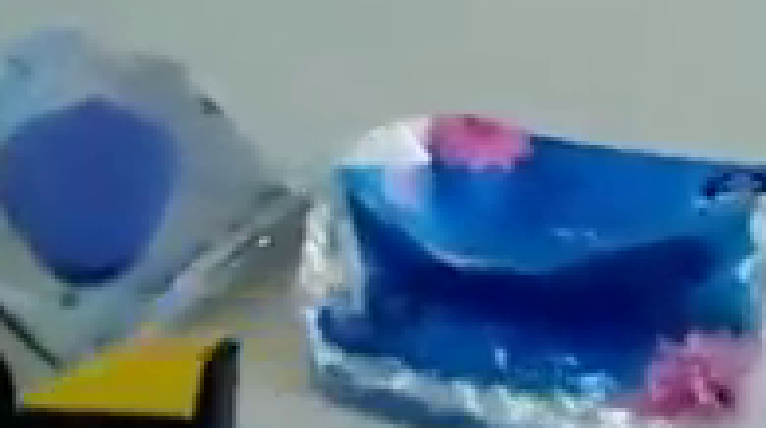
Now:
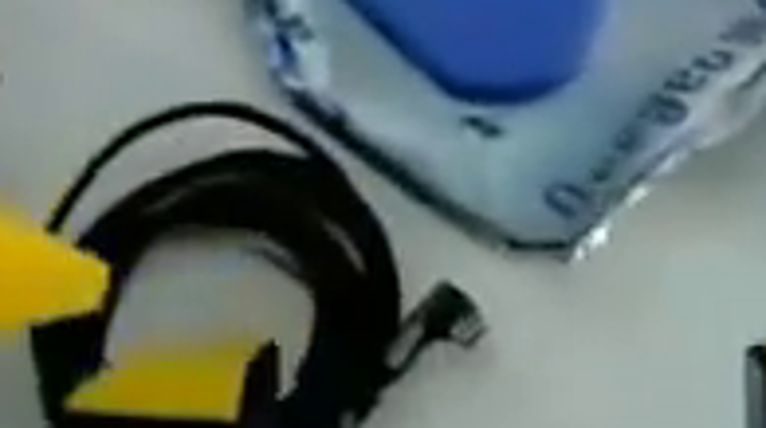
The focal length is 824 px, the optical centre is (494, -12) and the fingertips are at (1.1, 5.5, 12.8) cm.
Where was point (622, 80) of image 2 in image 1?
[159, 262]
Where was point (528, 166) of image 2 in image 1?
[86, 327]
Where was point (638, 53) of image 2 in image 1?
[176, 241]
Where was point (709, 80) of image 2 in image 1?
[193, 262]
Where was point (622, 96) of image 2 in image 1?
[154, 274]
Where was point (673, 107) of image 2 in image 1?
[169, 283]
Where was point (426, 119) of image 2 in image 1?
[41, 295]
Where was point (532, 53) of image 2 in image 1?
[109, 243]
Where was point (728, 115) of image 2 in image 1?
[201, 288]
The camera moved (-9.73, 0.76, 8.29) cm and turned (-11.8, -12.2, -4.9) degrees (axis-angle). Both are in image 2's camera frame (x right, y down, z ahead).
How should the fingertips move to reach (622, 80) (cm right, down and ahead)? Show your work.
Same point in image 1: (159, 262)
Lens distortion: too large to triangulate
Depth by eye ≈ 21.1 cm
Right of the camera = (x − centre x) × depth / focal length = (622 − 494) × 21.1 / 824 = 3.3 cm
Down from the camera = (y − centre y) × depth / focal length = (80 − (-12)) × 21.1 / 824 = 2.4 cm
From the fingertips = (right, down, depth) − fingertips = (3.3, 2.4, 21.1) − (1.1, 5.5, 12.8) = (2.2, -3.1, 8.3) cm
Would closing now pinch that exact spot? no
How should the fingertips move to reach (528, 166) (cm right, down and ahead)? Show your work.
Same point in image 1: (86, 327)
Lens distortion: too large to triangulate
Depth by eye ≈ 19.8 cm
Right of the camera = (x − centre x) × depth / focal length = (528 − 494) × 19.8 / 824 = 0.8 cm
Down from the camera = (y − centre y) × depth / focal length = (166 − (-12)) × 19.8 / 824 = 4.3 cm
From the fingertips = (right, down, depth) − fingertips = (0.8, 4.3, 19.8) − (1.1, 5.5, 12.8) = (-0.3, -1.2, 7.0) cm
Would closing now pinch that exact spot? no
